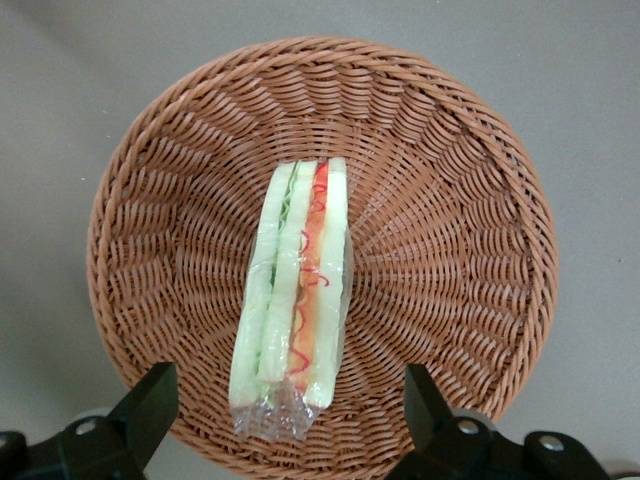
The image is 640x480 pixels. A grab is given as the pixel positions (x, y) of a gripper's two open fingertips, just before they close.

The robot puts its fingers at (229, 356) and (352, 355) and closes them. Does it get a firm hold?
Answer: Yes

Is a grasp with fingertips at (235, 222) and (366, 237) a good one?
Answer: Yes

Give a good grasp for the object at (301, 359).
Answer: [[215, 312], [370, 319]]

